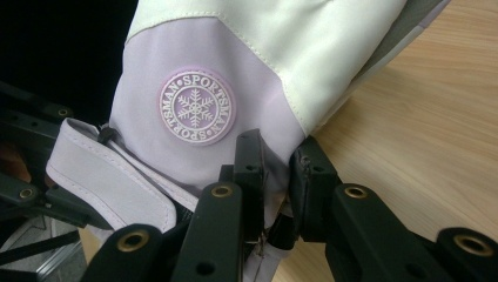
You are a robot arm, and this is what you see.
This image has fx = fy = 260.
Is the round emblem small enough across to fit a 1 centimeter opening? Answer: No.
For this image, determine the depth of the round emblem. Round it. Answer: 10 centimeters.
